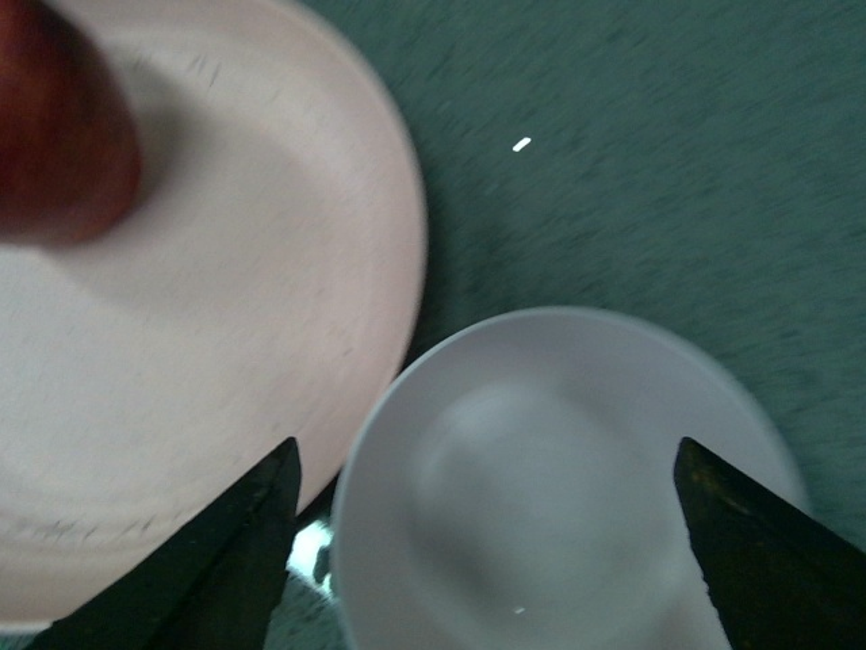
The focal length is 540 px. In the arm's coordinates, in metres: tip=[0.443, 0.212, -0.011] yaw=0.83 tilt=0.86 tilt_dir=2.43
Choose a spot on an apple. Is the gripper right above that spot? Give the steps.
Apple: pixel (71, 152)
Going straight down, the gripper lands at: (464, 481)
Error right in the picture ≈ -0.123 m
Error up in the picture ≈ 0.094 m
Picture right, in the arm's axes = (cos(yaw), sin(yaw)) = (cos(0.83), sin(0.83)) = (0.675, 0.738)
Picture up, in the arm's axes = (-sin(yaw), cos(yaw)) = (-0.738, 0.675)
Move = error right · picture right + error up · picture up = -0.123 · (0.675, 0.738) + 0.094 · (-0.738, 0.675) = (-0.152, -0.027) m
Target = tip + move = (0.443, 0.212) + (-0.152, -0.027) = (0.291, 0.185) m
Distance to move = √((-0.152)² + (-0.027)²) = 0.154 m
Lined up (within 0.02 m)? 0.154 ≥ 0.02, so no
